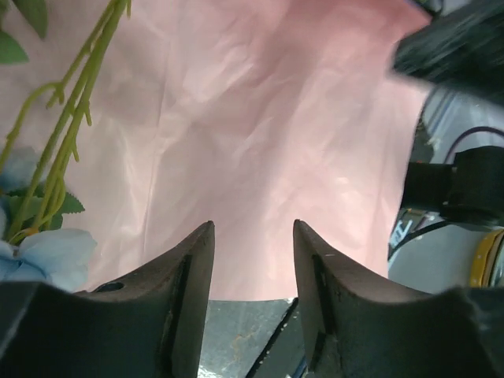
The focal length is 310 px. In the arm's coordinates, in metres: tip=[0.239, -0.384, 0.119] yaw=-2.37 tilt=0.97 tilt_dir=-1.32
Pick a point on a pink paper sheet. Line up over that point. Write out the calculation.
Pink paper sheet: pixel (247, 116)
Spot straight below the gripper: (170, 204)
Error right in the picture ≈ 0.073 m
Error up in the picture ≈ 0.074 m
Picture right, in the arm's axes = (cos(yaw), sin(yaw)) = (cos(-2.37), sin(-2.37)) = (-0.717, -0.697)
Picture up, in the arm's axes = (-sin(yaw), cos(yaw)) = (0.697, -0.717)
Move = error right · picture right + error up · picture up = 0.073 · (-0.717, -0.697) + 0.074 · (0.697, -0.717) = (-0.001, -0.104) m
New position = tip + move = (0.239, -0.384) + (-0.001, -0.104) = (0.238, -0.488) m
Distance to move = √((-0.001)² + (-0.104)²) = 0.104 m
Lined up before moving (within 0.02 m)? 0.104 ≥ 0.02, so no
